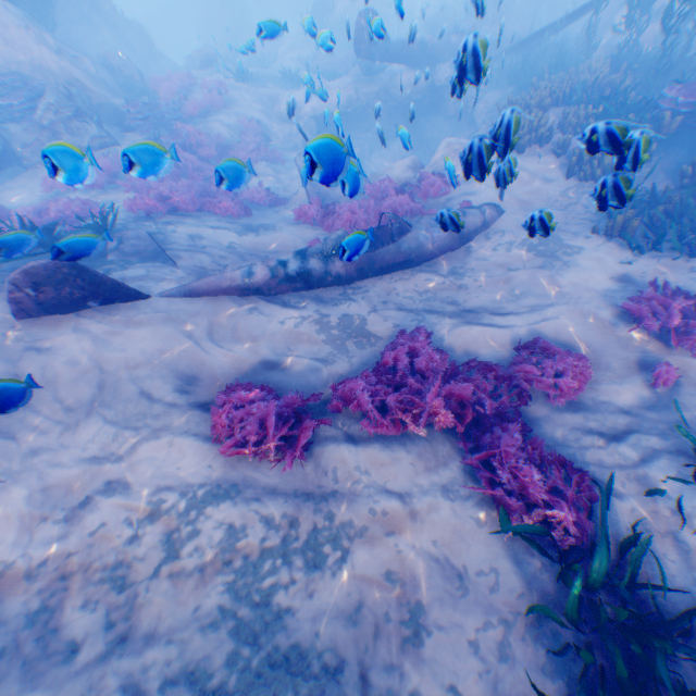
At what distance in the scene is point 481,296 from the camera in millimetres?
7414

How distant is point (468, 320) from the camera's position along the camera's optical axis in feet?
22.8

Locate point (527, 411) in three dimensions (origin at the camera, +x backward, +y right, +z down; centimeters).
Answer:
(-545, 282, 100)

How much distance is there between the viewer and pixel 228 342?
6.03m

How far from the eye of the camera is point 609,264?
740 centimetres

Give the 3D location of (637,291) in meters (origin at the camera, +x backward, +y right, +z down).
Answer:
(-6.33, 5.27, -1.02)

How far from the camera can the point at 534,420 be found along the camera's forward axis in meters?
5.33

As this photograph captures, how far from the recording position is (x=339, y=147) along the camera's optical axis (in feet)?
12.2

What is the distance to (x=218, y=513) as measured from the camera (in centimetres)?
430

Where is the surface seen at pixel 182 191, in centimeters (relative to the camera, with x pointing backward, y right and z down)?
(-1055, -503, -473)

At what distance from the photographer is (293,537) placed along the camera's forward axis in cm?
423

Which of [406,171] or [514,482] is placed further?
[406,171]

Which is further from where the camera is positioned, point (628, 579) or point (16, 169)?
point (16, 169)

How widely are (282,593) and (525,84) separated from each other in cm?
1936

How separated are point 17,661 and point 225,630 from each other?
2008mm

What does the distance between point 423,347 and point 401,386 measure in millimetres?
763

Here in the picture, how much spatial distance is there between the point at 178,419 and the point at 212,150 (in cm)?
1330

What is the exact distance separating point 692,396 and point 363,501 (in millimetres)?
5074

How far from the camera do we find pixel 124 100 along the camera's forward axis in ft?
45.3

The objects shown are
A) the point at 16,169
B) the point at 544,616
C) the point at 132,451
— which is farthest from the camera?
the point at 16,169

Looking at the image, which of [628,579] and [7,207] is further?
[7,207]

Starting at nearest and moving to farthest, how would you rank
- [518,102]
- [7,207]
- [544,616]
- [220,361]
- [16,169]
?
[544,616] < [220,361] < [7,207] < [518,102] < [16,169]

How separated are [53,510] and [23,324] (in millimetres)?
3171
